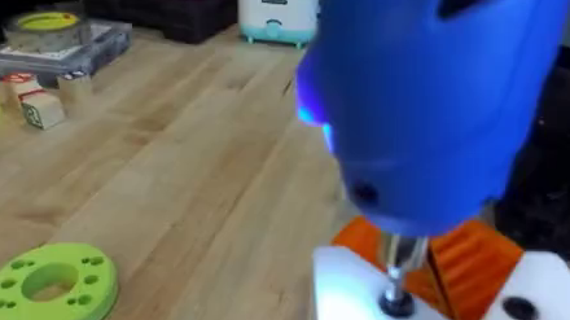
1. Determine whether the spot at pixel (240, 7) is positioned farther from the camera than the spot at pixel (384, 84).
yes
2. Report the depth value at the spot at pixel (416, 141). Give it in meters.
0.112
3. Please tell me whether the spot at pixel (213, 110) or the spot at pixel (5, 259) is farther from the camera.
spot at pixel (213, 110)
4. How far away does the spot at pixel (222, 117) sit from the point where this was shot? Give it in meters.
0.603
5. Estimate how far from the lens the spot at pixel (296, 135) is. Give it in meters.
0.573
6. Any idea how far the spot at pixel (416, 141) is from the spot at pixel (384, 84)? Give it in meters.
0.016
